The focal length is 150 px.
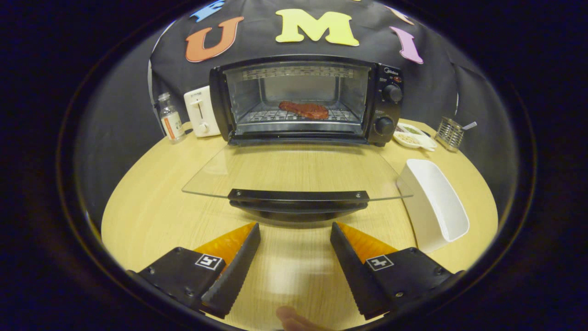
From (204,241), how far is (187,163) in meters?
0.208

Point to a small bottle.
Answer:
(171, 118)

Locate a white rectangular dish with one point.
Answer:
[436, 202]

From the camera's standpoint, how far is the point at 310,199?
0.120 meters

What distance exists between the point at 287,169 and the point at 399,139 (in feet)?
0.954

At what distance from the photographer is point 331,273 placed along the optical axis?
10.1 cm

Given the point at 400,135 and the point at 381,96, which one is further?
the point at 400,135

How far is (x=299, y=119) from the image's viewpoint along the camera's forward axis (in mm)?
263

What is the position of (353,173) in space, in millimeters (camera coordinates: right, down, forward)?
(86, 10, 219)

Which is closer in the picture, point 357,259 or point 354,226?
point 357,259

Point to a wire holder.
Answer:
[449, 134]

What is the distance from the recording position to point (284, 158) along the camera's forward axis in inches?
9.93

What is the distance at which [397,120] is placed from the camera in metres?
0.219

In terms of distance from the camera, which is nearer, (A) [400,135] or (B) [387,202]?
(B) [387,202]

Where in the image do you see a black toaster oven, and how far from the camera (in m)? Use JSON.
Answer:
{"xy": [385, 105], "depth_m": 0.202}

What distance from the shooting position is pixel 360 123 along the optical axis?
0.248 metres

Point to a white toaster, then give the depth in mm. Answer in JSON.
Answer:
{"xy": [200, 111], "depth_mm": 282}

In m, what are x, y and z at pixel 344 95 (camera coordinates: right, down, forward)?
(0.128, -0.229, 0.351)

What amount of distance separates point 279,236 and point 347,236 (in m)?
0.069

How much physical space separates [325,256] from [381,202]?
0.364 feet

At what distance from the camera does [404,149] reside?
29.0 cm

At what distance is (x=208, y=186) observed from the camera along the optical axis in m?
0.195

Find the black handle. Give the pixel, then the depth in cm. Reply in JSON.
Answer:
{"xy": [299, 202], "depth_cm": 12.0}
